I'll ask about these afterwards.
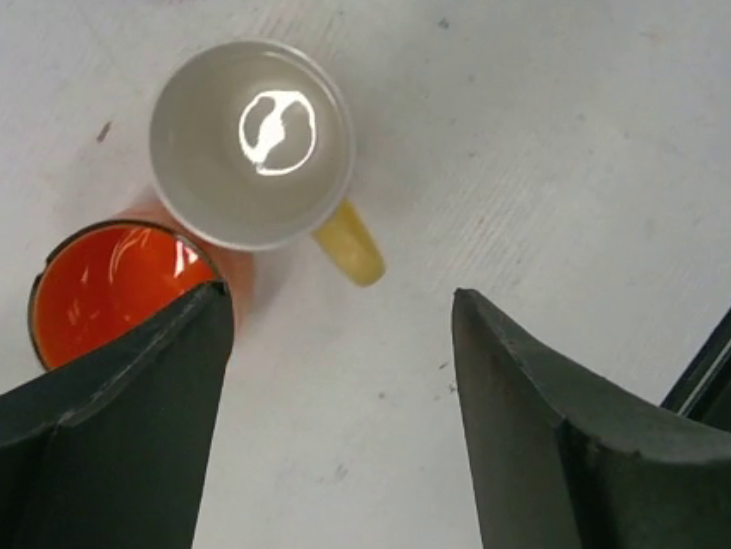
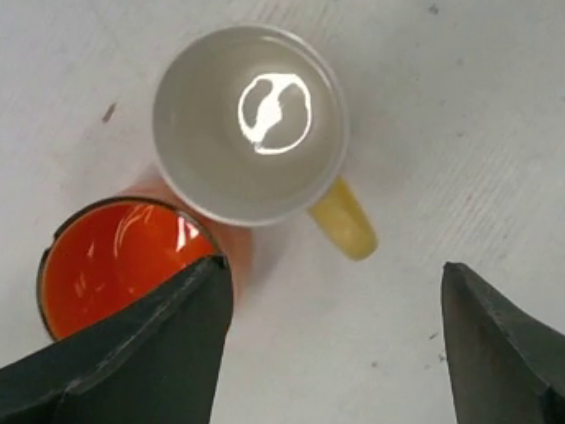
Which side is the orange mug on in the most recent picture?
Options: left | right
left
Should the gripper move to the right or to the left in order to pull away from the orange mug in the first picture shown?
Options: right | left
right
